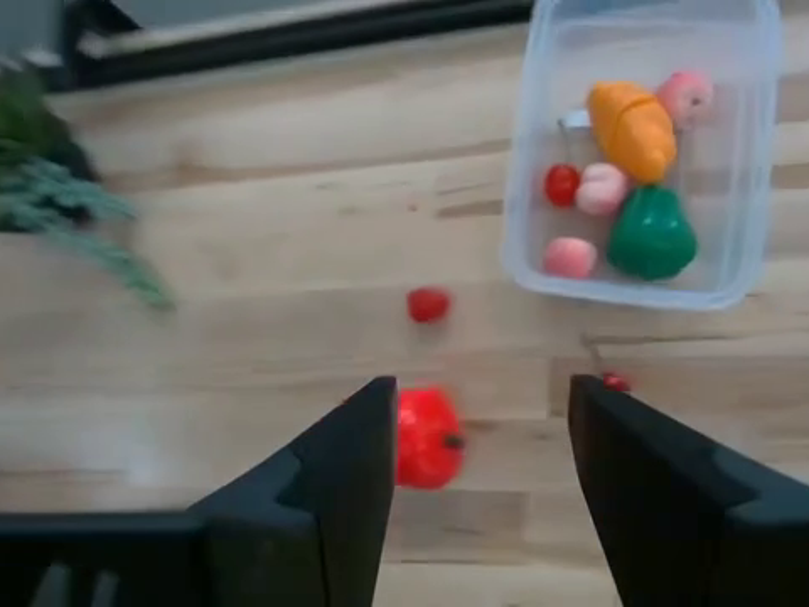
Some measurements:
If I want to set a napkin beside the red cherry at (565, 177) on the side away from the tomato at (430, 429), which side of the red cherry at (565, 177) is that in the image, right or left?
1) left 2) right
2
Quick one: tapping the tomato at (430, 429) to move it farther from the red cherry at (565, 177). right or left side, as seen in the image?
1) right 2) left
1
